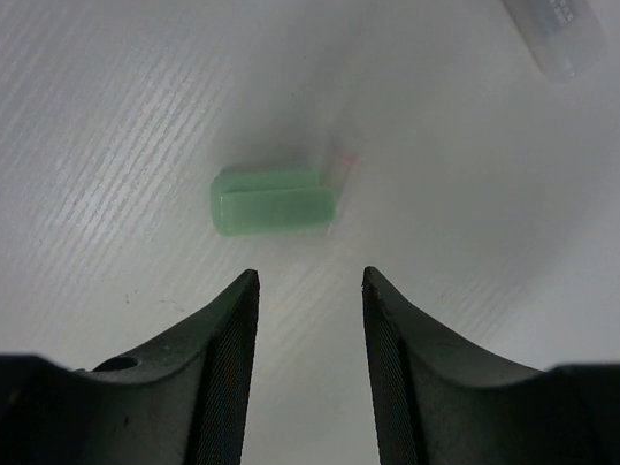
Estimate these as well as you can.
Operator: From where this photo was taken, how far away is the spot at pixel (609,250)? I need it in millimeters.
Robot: 207 mm
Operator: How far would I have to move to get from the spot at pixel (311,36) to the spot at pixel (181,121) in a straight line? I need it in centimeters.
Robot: 5.7 cm
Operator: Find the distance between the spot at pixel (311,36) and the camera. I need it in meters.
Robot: 0.161 m
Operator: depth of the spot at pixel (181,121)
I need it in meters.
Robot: 0.165 m
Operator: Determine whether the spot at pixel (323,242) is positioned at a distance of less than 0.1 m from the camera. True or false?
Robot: false
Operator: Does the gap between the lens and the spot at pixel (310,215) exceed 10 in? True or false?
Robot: false
